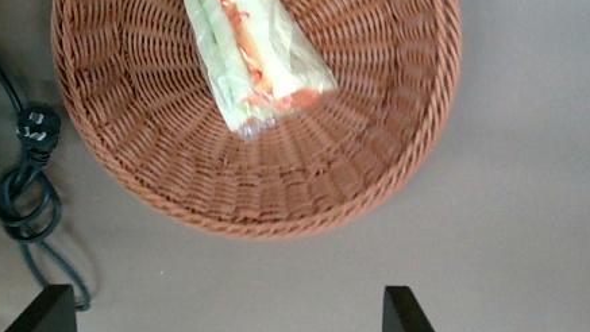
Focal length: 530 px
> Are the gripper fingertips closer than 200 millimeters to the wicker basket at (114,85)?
no
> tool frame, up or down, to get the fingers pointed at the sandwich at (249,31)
up
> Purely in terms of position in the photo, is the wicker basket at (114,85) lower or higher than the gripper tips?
higher
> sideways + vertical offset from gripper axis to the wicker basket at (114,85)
left 114 millimeters / up 41 millimeters
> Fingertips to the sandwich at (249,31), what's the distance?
191 millimeters
